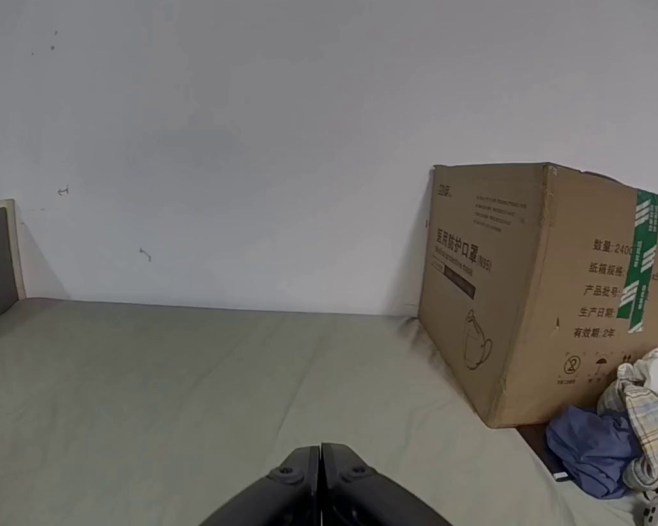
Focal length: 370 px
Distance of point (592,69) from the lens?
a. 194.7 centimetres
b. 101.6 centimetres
b.
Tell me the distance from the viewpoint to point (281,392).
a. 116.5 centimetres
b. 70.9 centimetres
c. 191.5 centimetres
b.
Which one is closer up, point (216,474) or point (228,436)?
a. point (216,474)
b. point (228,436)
a.
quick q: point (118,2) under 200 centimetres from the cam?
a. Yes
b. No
a.
